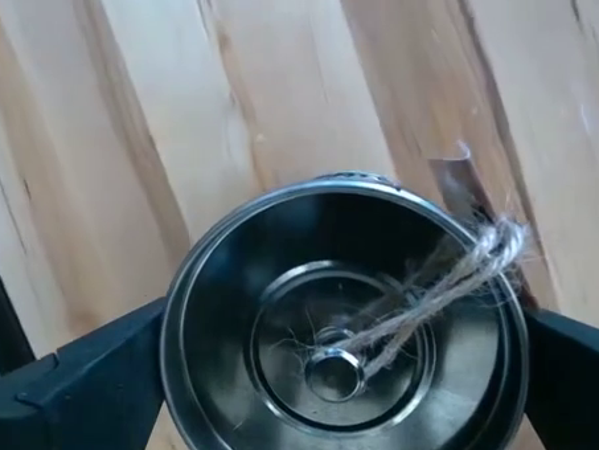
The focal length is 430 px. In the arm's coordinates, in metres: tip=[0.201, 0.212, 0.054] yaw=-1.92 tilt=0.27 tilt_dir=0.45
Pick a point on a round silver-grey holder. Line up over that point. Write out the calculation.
Round silver-grey holder: at (282, 412)
Spot straight below the gripper: (344, 311)
Offset right in the picture ≈ -0.013 m
Offset up in the picture ≈ -0.022 m
Picture right, in the arm's axes = (cos(yaw), sin(yaw)) = (cos(-1.92), sin(-1.92)) = (-0.342, -0.940)
Picture up, in the arm's axes = (-sin(yaw), cos(yaw)) = (0.940, -0.342)
Move = offset right · picture right + offset up · picture up = -0.013 · (-0.342, -0.940) + (-0.022) · (0.940, -0.342) = (-0.016, 0.020) m
Goal = tip + move = (0.201, 0.212) + (-0.016, 0.020) = (0.185, 0.232) m
Length of the move = √((-0.016)² + 0.020²) = 0.026 m
Lined up before moving (within 0.02 m)? 0.026 ≥ 0.02, so no
